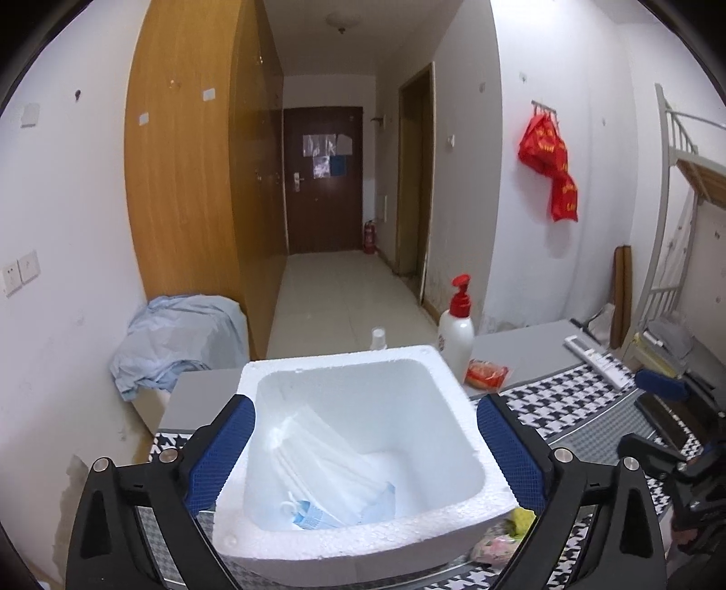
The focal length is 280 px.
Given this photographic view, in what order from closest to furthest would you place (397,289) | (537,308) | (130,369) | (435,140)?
(130,369), (537,308), (435,140), (397,289)

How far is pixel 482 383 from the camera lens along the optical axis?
0.417 m

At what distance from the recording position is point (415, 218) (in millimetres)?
2651

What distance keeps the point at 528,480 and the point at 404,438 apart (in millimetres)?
238

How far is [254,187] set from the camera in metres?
1.550

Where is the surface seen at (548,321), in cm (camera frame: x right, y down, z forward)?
(126.4, 4.0, 162.7)

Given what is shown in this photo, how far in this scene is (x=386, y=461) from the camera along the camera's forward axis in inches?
11.51

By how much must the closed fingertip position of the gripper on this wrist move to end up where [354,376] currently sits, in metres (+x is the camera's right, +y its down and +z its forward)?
(-0.009, 0.020, 0.114)

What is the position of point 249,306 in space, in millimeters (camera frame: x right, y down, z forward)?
(-614, -51, 1402)

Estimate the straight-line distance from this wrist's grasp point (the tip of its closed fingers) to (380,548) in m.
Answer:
0.085

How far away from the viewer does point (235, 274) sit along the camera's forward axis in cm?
122.7

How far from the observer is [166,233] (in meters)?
1.048

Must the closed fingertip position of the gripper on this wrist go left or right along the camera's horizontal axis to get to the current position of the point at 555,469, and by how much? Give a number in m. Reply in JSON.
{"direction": "right", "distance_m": 0.056}

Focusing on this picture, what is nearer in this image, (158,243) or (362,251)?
(158,243)

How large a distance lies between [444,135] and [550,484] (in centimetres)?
201.5

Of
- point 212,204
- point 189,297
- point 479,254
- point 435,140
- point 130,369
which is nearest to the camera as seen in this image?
point 130,369

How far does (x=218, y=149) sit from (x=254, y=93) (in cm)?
74.7

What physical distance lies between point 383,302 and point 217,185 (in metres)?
1.684

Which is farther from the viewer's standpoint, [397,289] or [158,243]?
[397,289]

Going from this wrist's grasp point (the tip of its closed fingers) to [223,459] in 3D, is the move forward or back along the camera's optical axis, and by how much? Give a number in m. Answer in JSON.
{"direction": "back", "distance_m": 0.053}

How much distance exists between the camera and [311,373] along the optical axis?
0.236 m

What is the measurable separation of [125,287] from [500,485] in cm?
150.0

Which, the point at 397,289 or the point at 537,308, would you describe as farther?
the point at 397,289

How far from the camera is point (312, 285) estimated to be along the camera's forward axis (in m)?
2.731

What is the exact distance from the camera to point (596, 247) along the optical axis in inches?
56.31

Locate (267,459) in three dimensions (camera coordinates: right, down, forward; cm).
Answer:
(-7.6, 11.2, 18.7)

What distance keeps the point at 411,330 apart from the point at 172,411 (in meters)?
1.771
